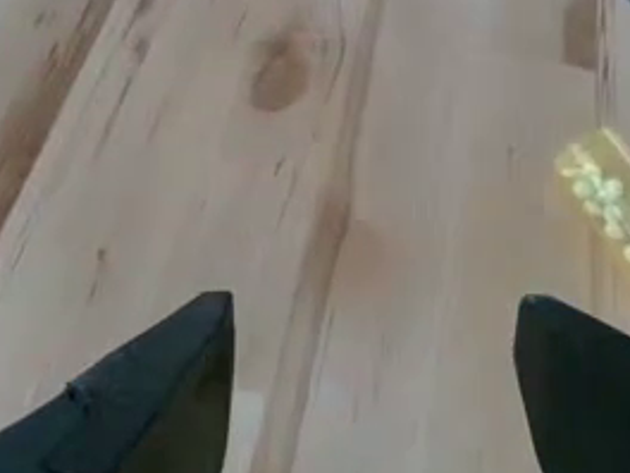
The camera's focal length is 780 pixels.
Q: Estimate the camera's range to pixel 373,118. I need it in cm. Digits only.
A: 26.0
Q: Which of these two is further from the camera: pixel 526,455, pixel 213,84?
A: pixel 213,84
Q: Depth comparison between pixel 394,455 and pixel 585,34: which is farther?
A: pixel 585,34
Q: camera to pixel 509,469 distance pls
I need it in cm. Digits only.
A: 21.0
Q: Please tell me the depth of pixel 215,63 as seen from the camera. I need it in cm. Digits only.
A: 26.4
